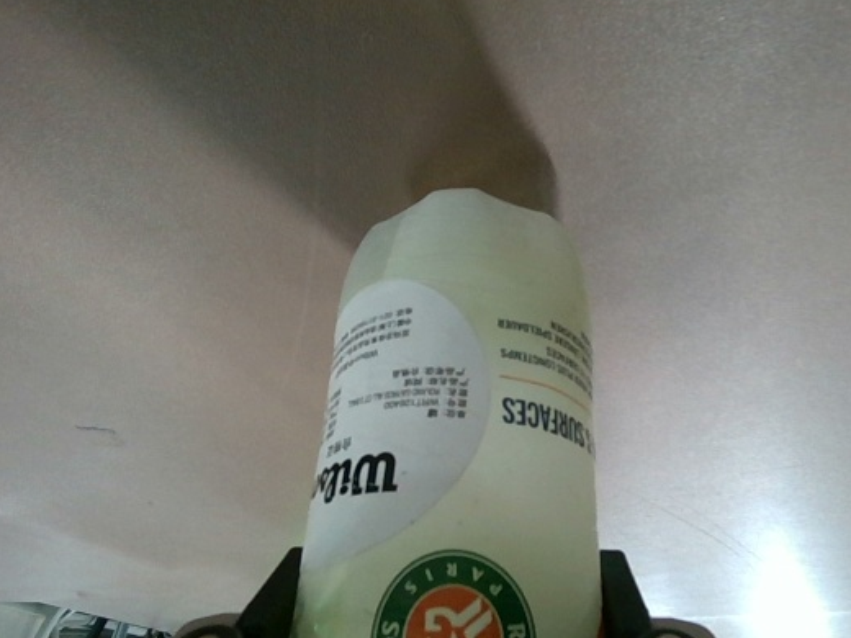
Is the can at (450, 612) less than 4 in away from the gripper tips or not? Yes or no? yes
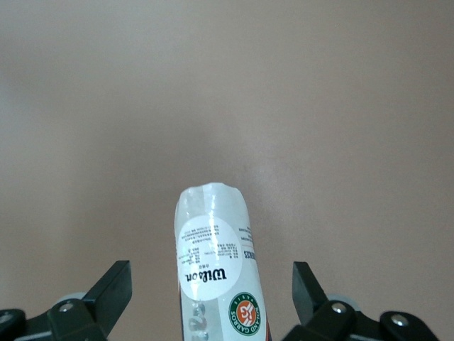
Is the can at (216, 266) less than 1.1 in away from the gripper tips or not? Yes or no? no
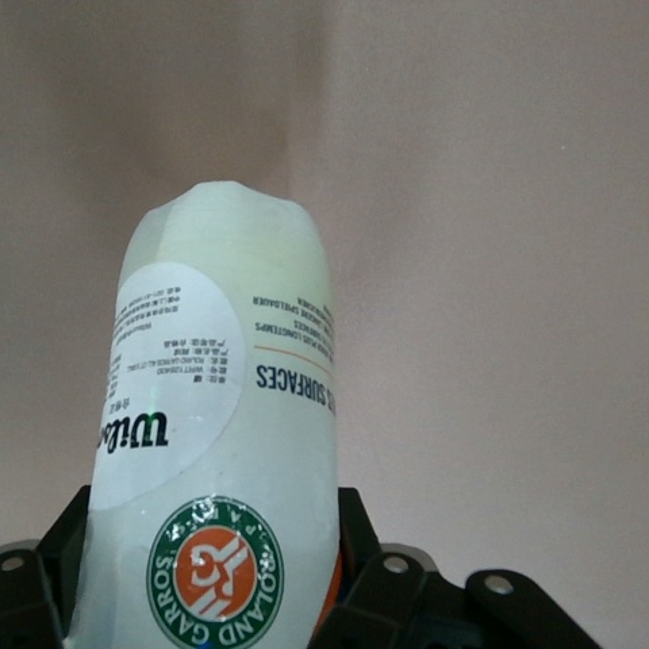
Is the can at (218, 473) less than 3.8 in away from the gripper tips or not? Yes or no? yes
